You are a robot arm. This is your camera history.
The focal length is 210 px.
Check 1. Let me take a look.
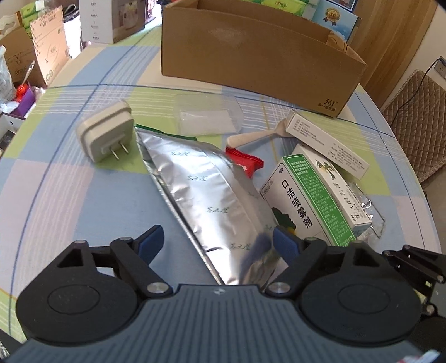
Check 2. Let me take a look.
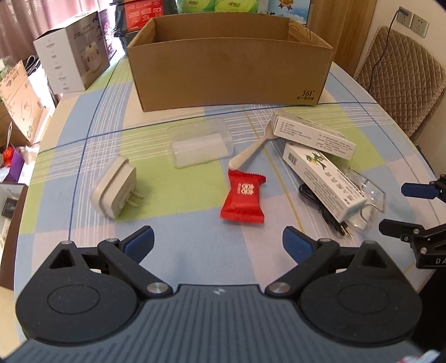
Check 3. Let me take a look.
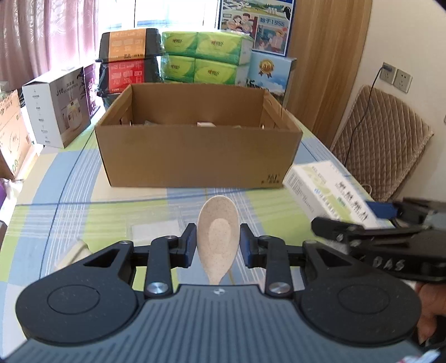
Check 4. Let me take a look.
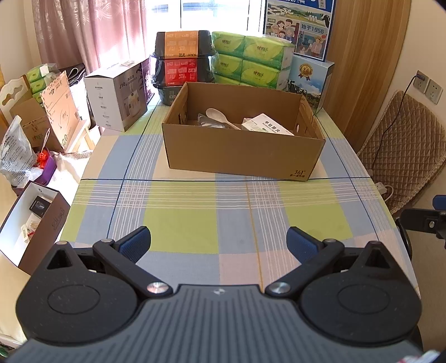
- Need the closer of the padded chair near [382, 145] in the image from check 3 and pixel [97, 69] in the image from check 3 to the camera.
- Pixel [97, 69] in the image from check 3.
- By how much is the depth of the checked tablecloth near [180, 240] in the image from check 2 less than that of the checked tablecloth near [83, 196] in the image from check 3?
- 10.8 centimetres.
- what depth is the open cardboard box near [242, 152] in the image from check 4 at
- 41.9 centimetres.
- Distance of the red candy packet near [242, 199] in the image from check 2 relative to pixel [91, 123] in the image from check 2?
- 31.5 centimetres.
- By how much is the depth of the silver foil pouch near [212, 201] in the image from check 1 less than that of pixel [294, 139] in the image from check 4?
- 23.0 centimetres.
